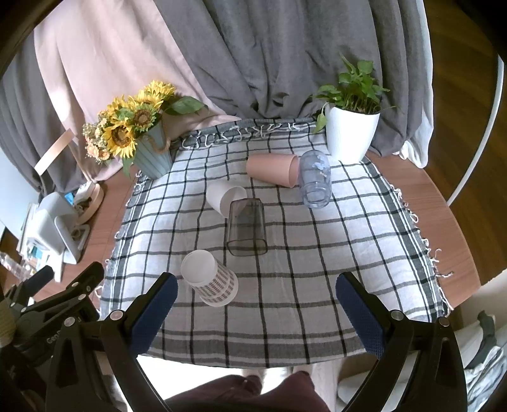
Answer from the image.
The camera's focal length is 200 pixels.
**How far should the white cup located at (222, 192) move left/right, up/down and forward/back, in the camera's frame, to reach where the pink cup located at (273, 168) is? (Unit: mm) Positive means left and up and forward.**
-99, +57, +40

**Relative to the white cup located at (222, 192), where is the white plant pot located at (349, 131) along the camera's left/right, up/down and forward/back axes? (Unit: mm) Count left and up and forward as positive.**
-277, +153, +21

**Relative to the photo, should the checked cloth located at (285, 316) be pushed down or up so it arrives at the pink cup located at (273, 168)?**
up

